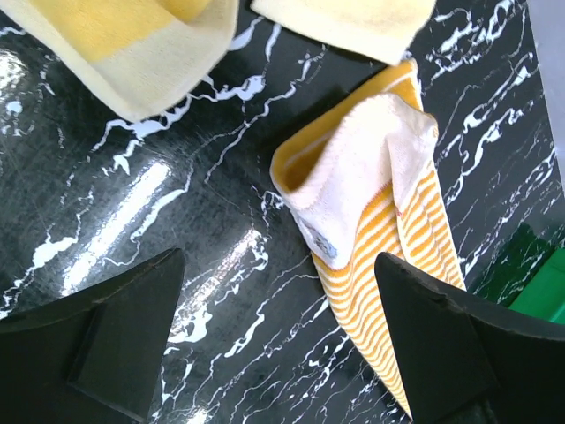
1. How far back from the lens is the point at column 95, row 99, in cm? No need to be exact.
Around 19 cm.
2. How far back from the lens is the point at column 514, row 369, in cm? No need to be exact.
Around 6 cm.
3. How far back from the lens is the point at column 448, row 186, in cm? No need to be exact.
Around 37 cm.
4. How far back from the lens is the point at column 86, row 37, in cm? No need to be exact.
Around 16 cm.
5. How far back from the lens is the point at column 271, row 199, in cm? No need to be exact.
Around 27 cm.
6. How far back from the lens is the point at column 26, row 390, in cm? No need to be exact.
Around 6 cm.
